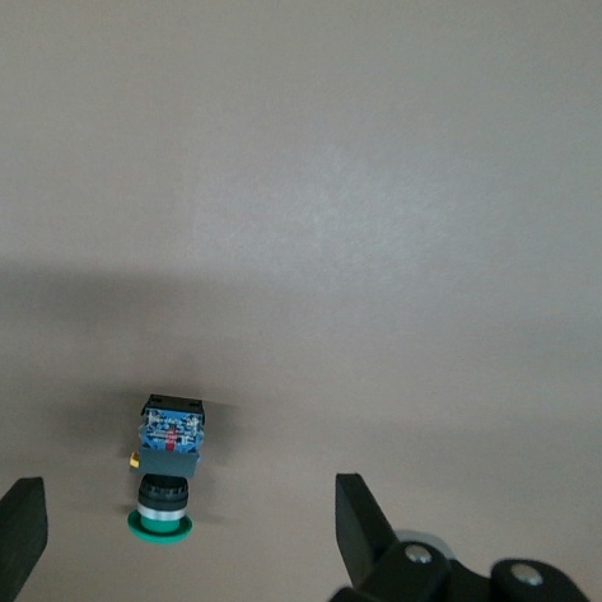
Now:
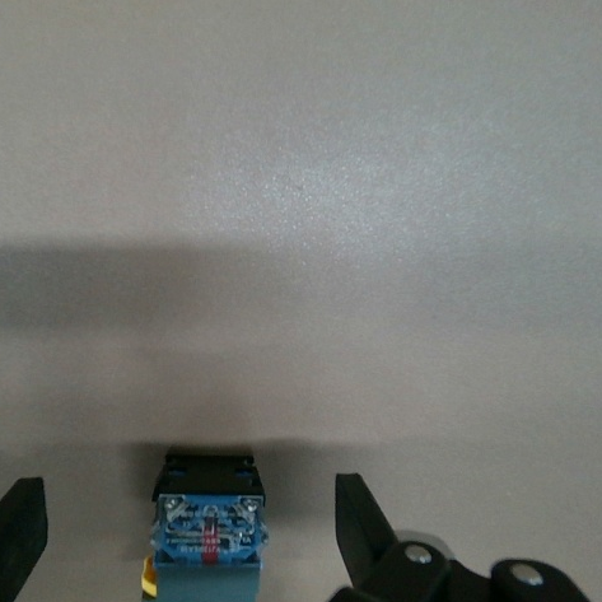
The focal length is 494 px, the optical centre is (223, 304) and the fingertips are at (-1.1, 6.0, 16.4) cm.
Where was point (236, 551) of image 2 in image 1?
[184, 444]
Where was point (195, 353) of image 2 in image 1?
[170, 335]
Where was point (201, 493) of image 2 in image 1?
[169, 409]
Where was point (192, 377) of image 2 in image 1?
[169, 349]
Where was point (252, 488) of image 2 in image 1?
[198, 410]
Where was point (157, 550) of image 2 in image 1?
[141, 439]
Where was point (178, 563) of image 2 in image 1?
[152, 448]
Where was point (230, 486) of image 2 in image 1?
[185, 408]
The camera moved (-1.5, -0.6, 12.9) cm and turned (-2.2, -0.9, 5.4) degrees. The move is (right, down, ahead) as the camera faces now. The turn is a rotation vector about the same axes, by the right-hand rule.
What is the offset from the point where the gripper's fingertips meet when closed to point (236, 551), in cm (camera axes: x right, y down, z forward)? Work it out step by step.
Match in image 1: (184, 444)
Lens distortion: small
Corrected for the turn = (184, 444) rotated by (2.2, 0.9, -5.4) degrees = (204, 426)
Disparity in y = 426 - 551 = -125 px
Pixels from centre = 426 - 304 = 122 px
Depth = (focal length * move down - pixels from centre * move ahead) / disparity = (494 * (-0.6) - 122 * 12.9) / (-125) = (-296.4 - 1573.8) / (-125) = -1870.2 / (-125) = 15.0 cm
Right of the camera = (x - centre x) * depth / focal length = (236 - 223) * 15.0 / 494 = 0.4 cm
Down from the camera = (y - centre y) * depth / focal length = (551 - 304) * 15.0 / 494 = 7.5 cm
Offset = (right, down, depth) - fingertips = (0.4, 7.5, 15.0) - (-1.1, 6.0, 16.4) = (1.5, 1.5, -1.4) cm
Would the fingertips close on that exact spot? maybe
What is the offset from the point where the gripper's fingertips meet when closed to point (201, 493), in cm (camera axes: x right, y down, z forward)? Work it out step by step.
Match in image 1: (169, 409)
Lens distortion: small
Corrected for the turn = (169, 409) rotated by (2.2, 0.9, -5.4) degrees = (186, 393)
Disparity in y = 393 - 493 = -100 px
Pixels from centre = 393 - 304 = 89 px
Depth = (focal length * move down - pixels from centre * move ahead) / disparity = (494 * (-0.6) - 89 * 12.9) / (-100) = (-296.4 - 1148.1) / (-100) = -1444.5 / (-100) = 14.4 cm
Right of the camera = (x - centre x) * depth / focal length = (201 - 223) * 14.4 / 494 = -0.6 cm
Down from the camera = (y - centre y) * depth / focal length = (493 - 304) * 14.4 / 494 = 5.5 cm
Offset = (right, down, depth) - fingertips = (-0.6, 5.5, 14.4) - (-1.1, 6.0, 16.4) = (0.5, -0.5, -2.0) cm
Would the fingertips close on that exact spot? yes
